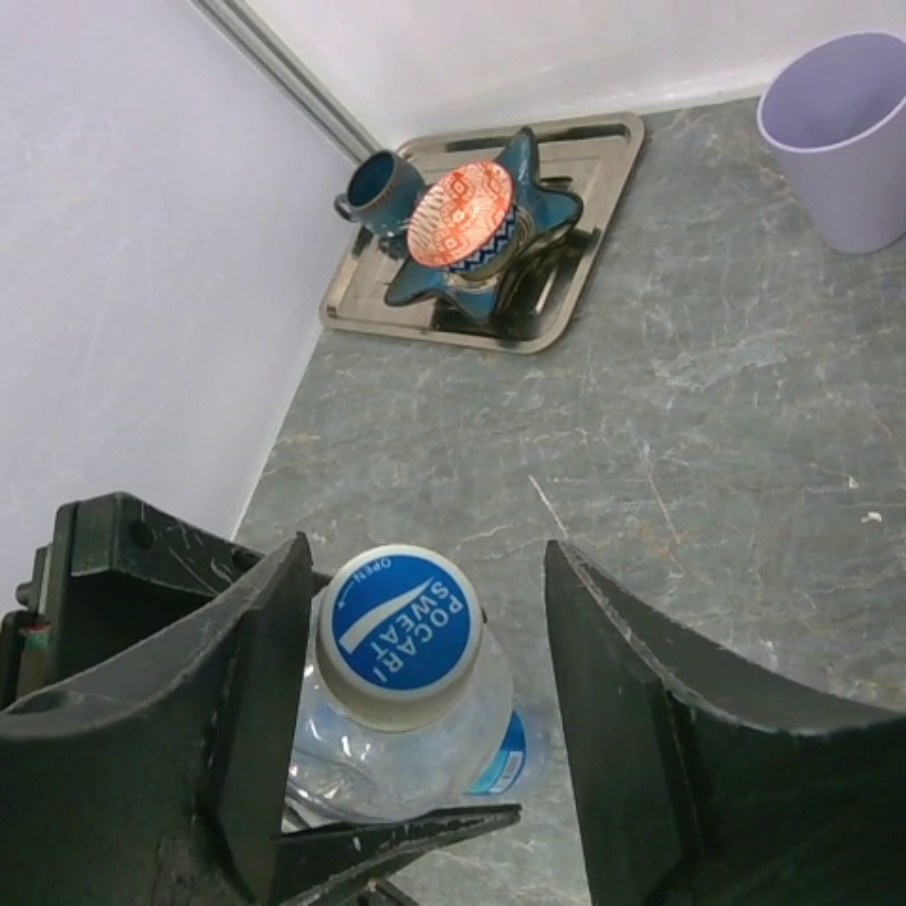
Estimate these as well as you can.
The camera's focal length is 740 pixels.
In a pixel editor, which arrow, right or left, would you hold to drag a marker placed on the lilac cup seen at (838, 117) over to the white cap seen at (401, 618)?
left
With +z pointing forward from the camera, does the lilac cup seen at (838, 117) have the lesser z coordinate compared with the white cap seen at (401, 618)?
no
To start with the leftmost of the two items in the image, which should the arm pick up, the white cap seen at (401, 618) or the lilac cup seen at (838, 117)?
the white cap
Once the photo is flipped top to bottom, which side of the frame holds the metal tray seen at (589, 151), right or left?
right
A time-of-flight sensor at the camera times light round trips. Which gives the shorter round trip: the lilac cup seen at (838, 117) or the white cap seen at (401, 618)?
the white cap
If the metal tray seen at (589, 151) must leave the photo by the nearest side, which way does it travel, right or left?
right
